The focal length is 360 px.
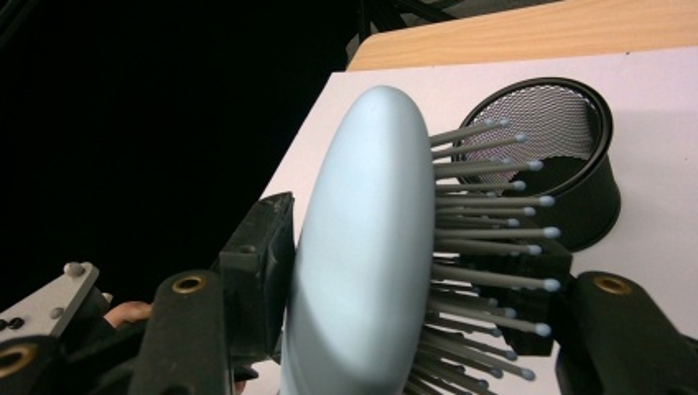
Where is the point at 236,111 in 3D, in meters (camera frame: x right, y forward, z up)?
(-0.345, 1.100, 0.264)

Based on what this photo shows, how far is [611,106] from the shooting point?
0.288 metres

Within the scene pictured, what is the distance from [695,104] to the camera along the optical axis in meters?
0.253

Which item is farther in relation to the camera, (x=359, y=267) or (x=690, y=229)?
(x=690, y=229)

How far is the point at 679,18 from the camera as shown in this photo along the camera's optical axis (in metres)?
0.308

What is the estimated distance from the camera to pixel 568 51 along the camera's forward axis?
35.9 cm

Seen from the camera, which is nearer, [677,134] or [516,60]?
[677,134]

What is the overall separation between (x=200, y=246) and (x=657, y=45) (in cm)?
107.0

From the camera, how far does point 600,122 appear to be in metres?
0.192

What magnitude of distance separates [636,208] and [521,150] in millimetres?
85

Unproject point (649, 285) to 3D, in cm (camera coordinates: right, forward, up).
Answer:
(19.0, 22.4, -5.6)

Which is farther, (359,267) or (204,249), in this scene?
(204,249)

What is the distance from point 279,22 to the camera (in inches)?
48.95

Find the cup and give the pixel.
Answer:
(575, 165)

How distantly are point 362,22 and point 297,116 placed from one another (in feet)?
1.559

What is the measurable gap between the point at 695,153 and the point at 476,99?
7.32 inches

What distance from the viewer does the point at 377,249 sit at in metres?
0.057

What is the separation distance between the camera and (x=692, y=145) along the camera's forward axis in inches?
9.57
